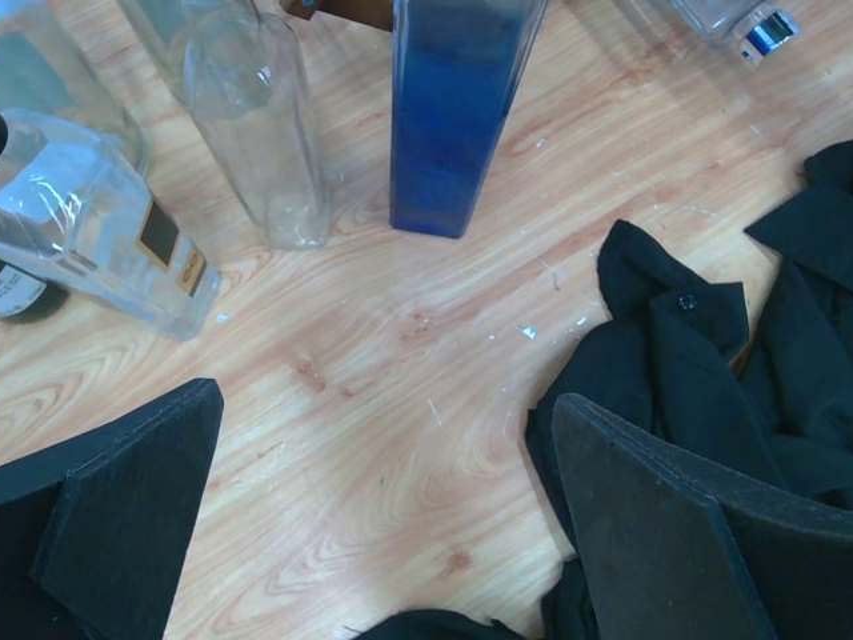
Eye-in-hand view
Input: Which way should the black cloth at column 819, row 420 slide to get closer to the centre of the photo, right or left?
Output: Left
Input: Where would you grab the black cloth at column 819, row 420, its right or left side, to pull it out toward the nearest side edge of the image?
Output: Right
